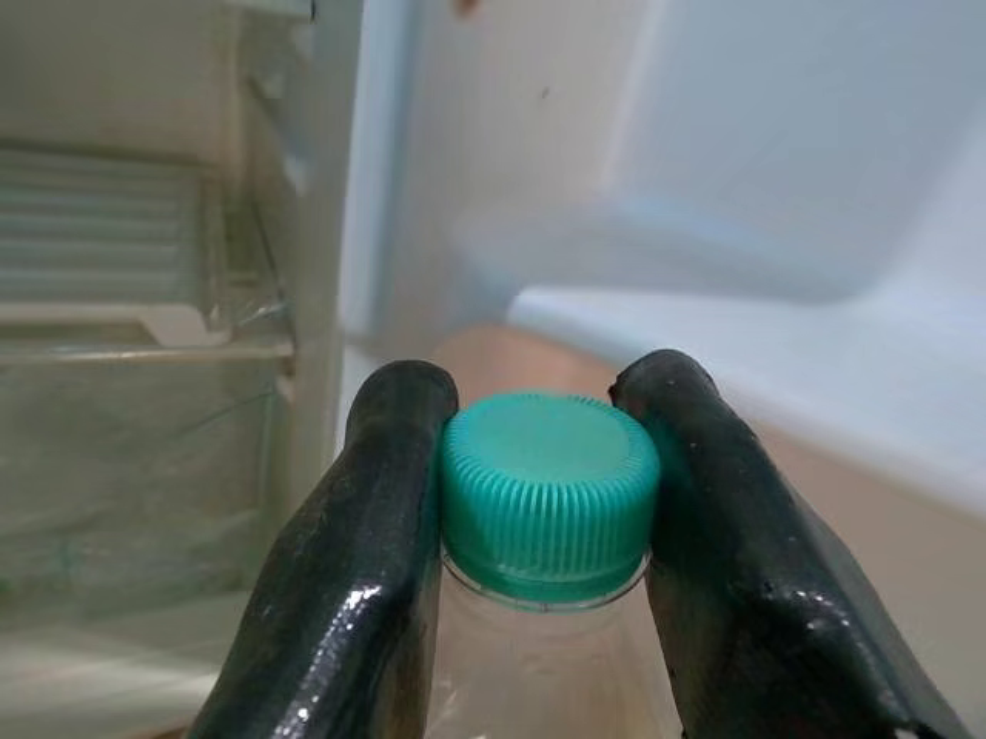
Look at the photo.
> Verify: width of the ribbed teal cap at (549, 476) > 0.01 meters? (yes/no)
yes
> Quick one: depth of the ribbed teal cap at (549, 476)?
About 73 millimeters.
